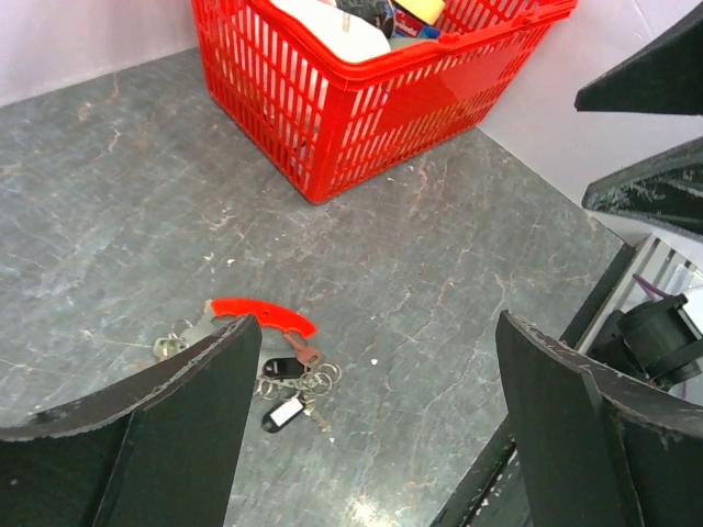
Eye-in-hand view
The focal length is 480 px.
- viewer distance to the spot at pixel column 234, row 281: 552 mm
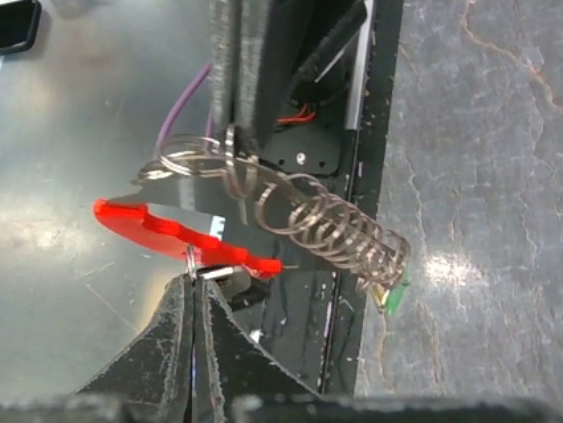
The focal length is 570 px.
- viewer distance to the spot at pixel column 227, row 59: 151 mm
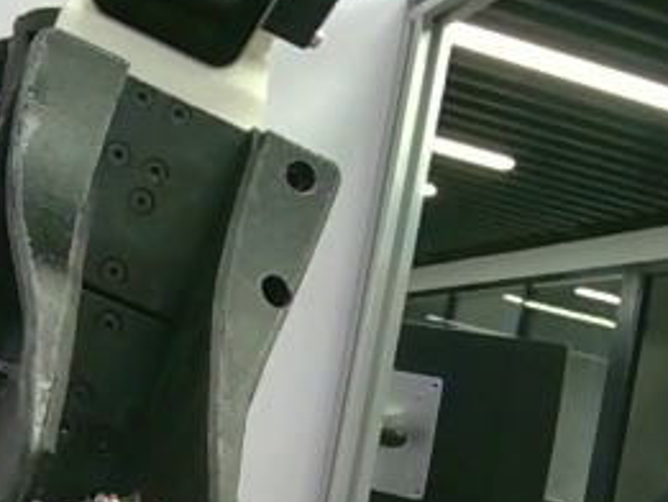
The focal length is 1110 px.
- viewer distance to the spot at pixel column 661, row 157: 4941 mm
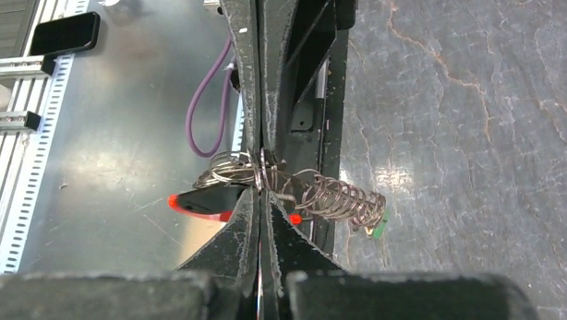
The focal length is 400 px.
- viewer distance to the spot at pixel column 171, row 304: 32 mm
